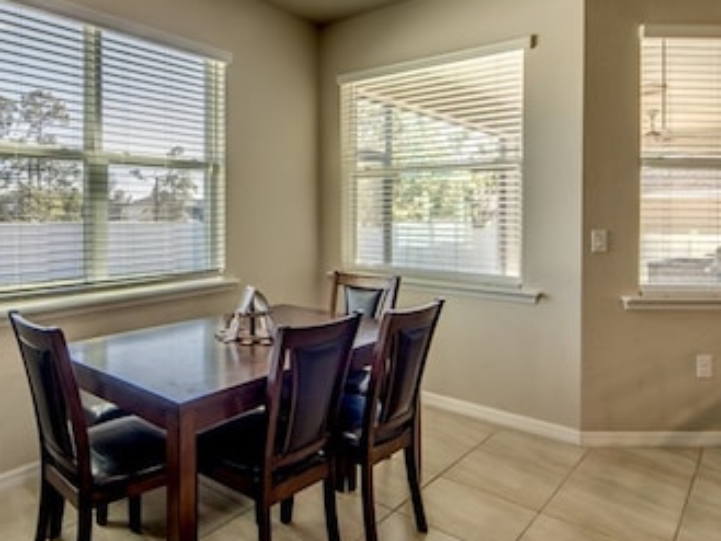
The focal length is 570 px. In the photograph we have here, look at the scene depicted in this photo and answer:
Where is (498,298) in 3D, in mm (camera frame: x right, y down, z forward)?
(781, 158, 3762)

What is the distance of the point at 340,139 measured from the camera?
4230 millimetres

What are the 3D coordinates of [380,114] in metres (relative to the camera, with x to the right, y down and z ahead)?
(0.10, -1.12, 4.09)

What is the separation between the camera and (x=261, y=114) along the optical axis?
375 cm

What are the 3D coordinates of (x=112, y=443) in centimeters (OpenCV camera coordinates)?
(-88, 61, 189)

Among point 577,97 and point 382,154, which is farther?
point 382,154

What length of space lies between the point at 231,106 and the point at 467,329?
2.08 metres

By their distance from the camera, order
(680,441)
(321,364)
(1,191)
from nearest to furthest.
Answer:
(321,364) → (1,191) → (680,441)

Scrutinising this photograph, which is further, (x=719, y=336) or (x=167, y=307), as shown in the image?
(x=719, y=336)

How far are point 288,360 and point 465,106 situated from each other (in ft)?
8.12

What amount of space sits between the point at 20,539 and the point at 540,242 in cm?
306

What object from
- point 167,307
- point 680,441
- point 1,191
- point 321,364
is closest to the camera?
point 321,364

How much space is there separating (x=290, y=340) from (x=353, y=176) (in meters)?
2.64

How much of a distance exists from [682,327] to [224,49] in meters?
3.08

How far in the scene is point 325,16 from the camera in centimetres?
407

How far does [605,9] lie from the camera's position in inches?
133

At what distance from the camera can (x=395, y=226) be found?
161 inches

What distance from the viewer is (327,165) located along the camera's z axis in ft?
14.1

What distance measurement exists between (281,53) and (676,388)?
3134 mm

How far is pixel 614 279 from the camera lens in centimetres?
355

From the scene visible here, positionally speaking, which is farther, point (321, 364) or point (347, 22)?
point (347, 22)

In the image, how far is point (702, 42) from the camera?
140 inches

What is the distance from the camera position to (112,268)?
283 centimetres
